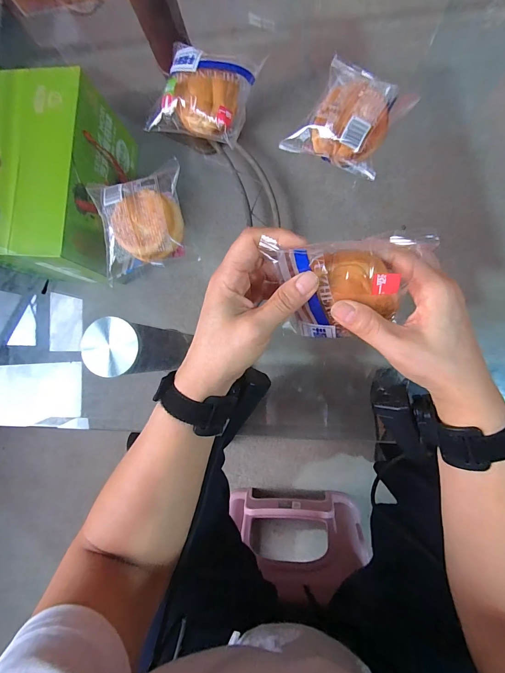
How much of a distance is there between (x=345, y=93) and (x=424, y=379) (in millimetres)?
301

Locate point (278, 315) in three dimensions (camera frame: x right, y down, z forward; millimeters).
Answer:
(18, -15, 223)

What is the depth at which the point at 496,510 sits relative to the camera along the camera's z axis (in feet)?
0.751

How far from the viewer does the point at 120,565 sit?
0.260 metres

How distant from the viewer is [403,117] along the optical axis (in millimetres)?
767

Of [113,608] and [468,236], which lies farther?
[468,236]

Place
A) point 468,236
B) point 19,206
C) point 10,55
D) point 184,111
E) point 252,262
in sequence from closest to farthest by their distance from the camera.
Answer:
point 252,262, point 184,111, point 19,206, point 468,236, point 10,55

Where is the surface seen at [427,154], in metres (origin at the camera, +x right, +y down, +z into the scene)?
(0.428, -0.445, 0.765)

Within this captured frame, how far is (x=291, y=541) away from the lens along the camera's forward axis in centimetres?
76.8

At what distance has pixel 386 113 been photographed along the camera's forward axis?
32.1 centimetres

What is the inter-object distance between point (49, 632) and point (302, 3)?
1362 millimetres

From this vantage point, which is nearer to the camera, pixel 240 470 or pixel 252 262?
pixel 252 262

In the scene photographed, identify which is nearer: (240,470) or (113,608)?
(113,608)

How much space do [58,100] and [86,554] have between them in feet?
2.702

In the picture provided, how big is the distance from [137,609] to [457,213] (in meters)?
0.926

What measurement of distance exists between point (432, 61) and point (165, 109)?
858 mm

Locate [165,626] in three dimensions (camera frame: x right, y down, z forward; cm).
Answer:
(-7.9, 26.3, 28.3)

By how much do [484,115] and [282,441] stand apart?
953 millimetres

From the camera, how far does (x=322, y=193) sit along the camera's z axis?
81.9 cm

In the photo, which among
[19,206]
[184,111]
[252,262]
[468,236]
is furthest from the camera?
[468,236]

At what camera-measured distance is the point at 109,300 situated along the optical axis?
800 millimetres

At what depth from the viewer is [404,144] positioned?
0.773 meters

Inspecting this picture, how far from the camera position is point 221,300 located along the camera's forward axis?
22.7 cm
